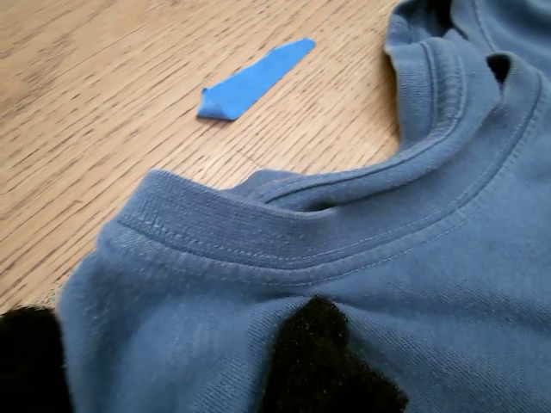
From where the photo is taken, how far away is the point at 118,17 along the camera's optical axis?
0.134m

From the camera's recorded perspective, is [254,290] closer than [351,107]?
Yes

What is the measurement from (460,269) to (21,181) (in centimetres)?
13.2

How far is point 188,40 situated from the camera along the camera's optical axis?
12.7cm

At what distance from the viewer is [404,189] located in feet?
0.284

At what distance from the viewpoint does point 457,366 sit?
0.066m

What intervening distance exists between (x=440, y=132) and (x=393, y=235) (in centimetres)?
3.2

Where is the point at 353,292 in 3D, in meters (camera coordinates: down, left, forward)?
(0.022, -0.019, 0.076)

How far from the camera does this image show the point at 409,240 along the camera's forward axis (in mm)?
83

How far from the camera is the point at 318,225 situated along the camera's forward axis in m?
0.078

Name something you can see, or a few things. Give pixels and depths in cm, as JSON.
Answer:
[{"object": "collar ribbing", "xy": [285, 229], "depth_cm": 7.5}, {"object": "fabric", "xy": [448, 284], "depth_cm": 7.6}]

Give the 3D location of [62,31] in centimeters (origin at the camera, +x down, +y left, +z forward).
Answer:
(-7.4, 9.2, 12.9)

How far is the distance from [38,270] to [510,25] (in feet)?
0.644

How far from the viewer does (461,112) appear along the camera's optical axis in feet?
0.286

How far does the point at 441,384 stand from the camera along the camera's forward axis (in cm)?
6.5

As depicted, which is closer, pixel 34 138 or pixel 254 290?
pixel 254 290

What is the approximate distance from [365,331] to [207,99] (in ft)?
0.302
